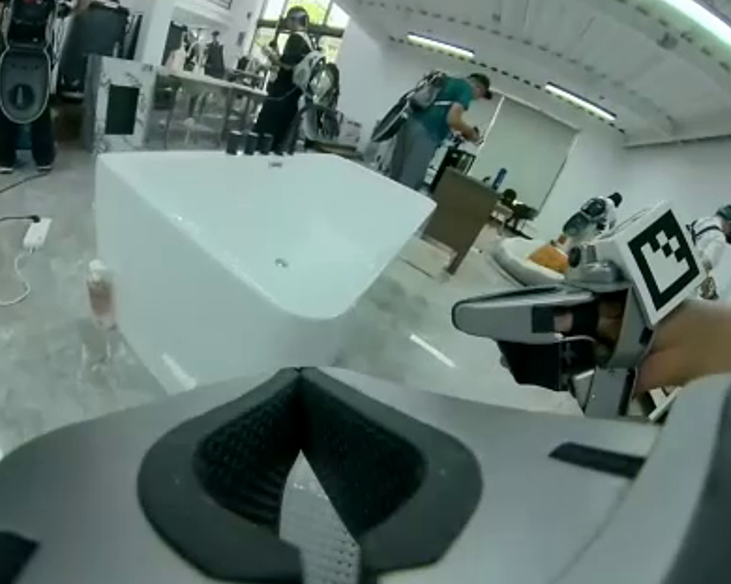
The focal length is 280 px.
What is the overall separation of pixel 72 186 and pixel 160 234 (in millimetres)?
1557

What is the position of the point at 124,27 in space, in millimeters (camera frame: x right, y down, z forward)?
(-2112, -2425, 1250)

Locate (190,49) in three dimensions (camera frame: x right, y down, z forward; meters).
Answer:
(-1.644, -2.412, 1.792)

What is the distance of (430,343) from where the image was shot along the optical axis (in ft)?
5.165

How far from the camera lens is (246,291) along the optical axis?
0.428 meters

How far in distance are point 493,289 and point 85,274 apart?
299.8 cm

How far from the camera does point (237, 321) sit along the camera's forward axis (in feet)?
1.526

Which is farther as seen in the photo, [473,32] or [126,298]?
[473,32]

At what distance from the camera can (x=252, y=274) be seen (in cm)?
43.6

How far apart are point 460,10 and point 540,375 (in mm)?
4811

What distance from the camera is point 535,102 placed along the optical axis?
15.723 ft

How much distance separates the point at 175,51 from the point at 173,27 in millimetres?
356

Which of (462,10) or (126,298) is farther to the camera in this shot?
(462,10)

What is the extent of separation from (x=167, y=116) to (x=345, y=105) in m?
4.395

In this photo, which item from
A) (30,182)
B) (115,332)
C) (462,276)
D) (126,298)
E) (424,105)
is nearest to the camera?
(126,298)

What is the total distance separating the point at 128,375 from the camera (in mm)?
678

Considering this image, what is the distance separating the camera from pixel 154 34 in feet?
4.641

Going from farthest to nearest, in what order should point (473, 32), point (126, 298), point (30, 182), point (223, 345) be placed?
point (473, 32) > point (30, 182) > point (126, 298) > point (223, 345)

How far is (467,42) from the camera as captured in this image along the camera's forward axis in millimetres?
3681

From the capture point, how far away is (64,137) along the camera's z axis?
52.47 inches

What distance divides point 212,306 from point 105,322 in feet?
2.042

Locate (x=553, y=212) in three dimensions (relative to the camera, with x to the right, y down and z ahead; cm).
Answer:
(405.9, -148.9, 561.8)

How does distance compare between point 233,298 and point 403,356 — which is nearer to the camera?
point 233,298
